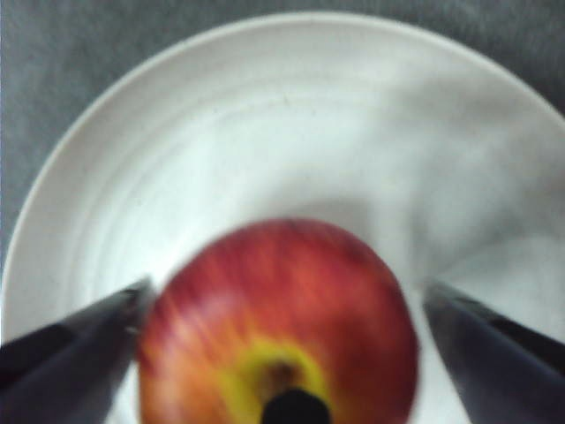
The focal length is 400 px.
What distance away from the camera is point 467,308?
108mm

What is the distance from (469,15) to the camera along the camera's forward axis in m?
0.136

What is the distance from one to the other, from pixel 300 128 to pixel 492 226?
0.243ft

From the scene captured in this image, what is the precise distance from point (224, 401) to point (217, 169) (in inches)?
3.27

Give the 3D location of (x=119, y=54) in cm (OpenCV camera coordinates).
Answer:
(-6.4, -5.9, 15.0)

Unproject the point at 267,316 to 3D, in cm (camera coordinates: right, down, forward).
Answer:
(-0.5, 2.3, 8.7)

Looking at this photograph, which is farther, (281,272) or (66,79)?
(66,79)

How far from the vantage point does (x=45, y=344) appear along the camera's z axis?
0.086 m

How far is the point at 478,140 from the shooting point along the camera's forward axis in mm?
135

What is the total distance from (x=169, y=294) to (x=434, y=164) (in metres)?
0.097

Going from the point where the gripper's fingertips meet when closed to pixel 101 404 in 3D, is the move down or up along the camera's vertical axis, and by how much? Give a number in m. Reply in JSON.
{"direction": "down", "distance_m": 0.023}

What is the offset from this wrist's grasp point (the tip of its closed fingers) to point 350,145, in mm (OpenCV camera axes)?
(22, -49, 7)

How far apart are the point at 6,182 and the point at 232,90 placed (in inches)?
3.85

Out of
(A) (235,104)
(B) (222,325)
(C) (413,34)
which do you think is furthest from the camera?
(A) (235,104)

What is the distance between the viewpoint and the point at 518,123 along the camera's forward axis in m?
0.123

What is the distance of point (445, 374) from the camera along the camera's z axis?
0.446 ft

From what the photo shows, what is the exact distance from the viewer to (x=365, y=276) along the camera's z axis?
94 mm

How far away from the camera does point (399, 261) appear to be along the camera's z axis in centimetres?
14.0

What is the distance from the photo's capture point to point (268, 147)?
14.3 cm

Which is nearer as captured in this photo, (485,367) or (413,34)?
(485,367)

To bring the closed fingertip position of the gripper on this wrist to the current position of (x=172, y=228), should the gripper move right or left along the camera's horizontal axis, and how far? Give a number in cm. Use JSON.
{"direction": "left", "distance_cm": 4.3}

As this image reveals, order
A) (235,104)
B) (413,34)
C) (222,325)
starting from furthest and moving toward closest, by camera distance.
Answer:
(235,104) → (413,34) → (222,325)

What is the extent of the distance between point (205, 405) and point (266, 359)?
0.017 m

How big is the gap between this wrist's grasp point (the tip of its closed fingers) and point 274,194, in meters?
0.034

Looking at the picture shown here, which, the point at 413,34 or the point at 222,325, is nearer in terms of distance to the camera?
the point at 222,325

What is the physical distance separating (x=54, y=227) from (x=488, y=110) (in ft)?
0.485

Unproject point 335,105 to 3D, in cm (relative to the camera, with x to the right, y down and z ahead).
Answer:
(1.6, -3.7, 14.0)
